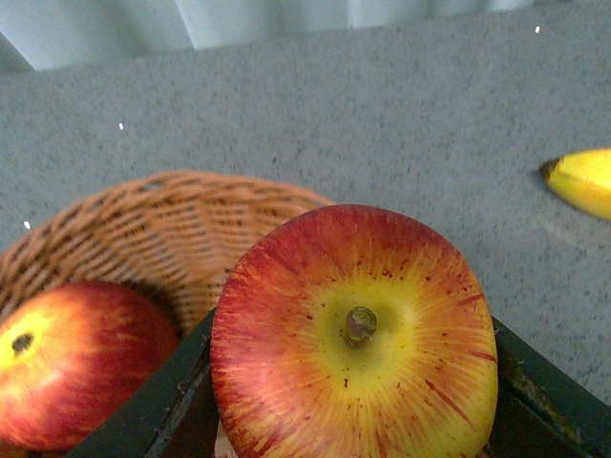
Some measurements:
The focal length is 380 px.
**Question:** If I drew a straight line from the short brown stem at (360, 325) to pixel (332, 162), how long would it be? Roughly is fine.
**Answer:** 20cm

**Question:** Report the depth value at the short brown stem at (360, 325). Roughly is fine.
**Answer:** 7cm

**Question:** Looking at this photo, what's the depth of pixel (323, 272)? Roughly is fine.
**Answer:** 8cm

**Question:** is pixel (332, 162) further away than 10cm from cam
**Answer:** Yes

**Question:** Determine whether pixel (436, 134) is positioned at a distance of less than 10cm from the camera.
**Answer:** No

